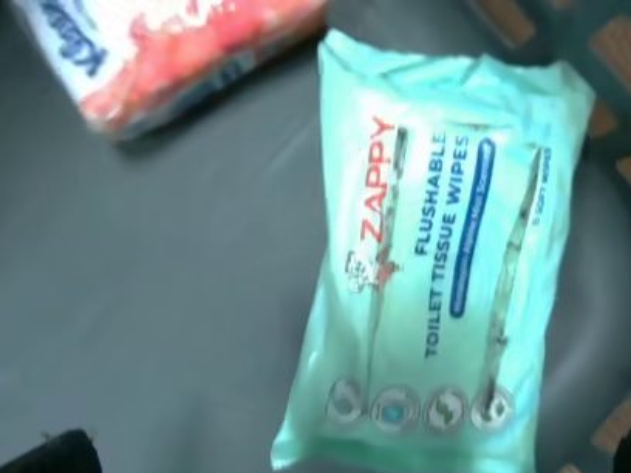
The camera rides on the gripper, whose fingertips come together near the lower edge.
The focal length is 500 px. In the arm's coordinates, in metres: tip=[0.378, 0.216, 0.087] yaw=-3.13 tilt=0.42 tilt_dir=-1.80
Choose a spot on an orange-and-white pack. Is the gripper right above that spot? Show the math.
Orange-and-white pack: at (173, 54)
Going straight down, the gripper lands at: (340, 394)
Gap right in the picture ≈ -0.044 m
Gap up in the picture ≈ 0.090 m
Picture right, in the arm's axes = (cos(yaw), sin(yaw)) = (cos(-3.13), sin(-3.13)) = (-1.000, -0.012)
Picture up, in the arm's axes = (-sin(yaw), cos(yaw)) = (0.012, -1.000)
Move = gap right × picture right + gap up × picture up = -0.044 × (-1.000, -0.012) + 0.090 × (0.012, -1.000) = (0.045, -0.089) m
Target = tip + move = (0.378, 0.216) + (0.045, -0.089) = (0.423, 0.127) m
Distance to move = √(0.045² + (-0.089)²) = 0.100 m
Lined up (within 0.02 m)? 0.100 ≥ 0.02, so no
